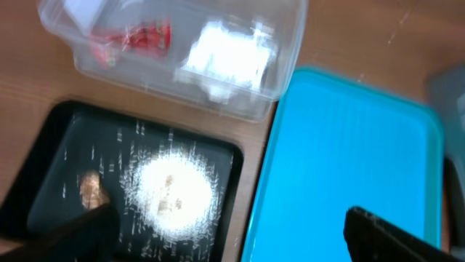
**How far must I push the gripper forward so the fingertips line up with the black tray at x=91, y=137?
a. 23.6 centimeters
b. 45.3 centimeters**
a

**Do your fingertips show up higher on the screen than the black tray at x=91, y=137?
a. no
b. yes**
a

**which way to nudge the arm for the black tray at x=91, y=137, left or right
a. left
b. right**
a

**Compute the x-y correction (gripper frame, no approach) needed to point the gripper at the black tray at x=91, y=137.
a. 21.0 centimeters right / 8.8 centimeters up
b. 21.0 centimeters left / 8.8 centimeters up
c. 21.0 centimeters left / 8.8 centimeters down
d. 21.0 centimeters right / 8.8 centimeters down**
c

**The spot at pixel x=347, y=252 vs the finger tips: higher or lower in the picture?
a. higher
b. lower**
b

